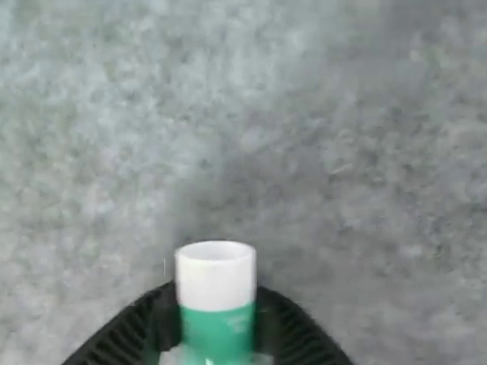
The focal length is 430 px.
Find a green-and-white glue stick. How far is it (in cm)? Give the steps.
Position in the image: (215, 272)
Edge pixels: (183, 349), (252, 349)
Apparent size = 252 − 183 = 69 px
True size ≈ 1.8 cm
Distance from the camera = focal length × true size / apparent size = 430 × 1.8 / 69 = 11.2 cm
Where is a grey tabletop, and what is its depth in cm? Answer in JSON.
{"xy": [64, 115], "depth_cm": 11.4}
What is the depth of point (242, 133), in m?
0.12
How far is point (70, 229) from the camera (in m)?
0.12
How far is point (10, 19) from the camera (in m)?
0.11
